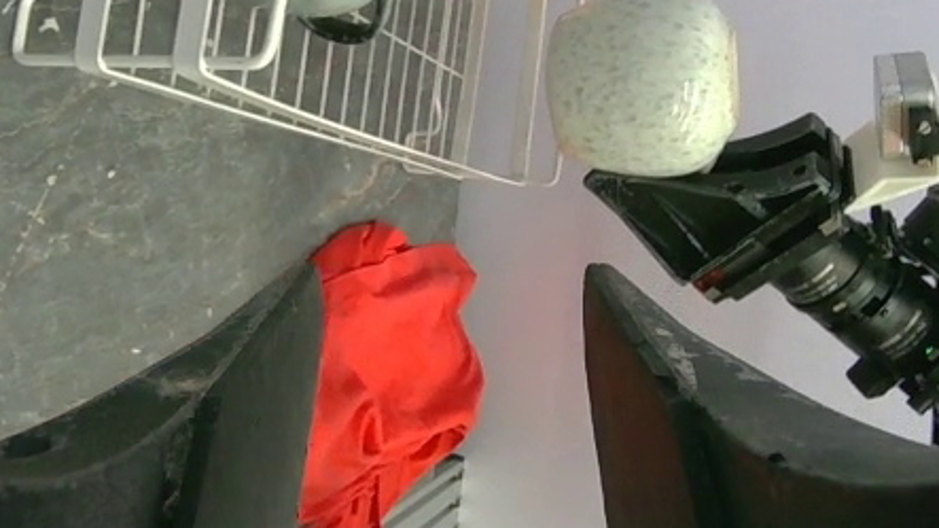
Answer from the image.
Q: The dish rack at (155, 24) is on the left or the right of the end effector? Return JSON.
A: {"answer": "left"}
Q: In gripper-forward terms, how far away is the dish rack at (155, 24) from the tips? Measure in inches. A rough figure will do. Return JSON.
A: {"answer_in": 10}
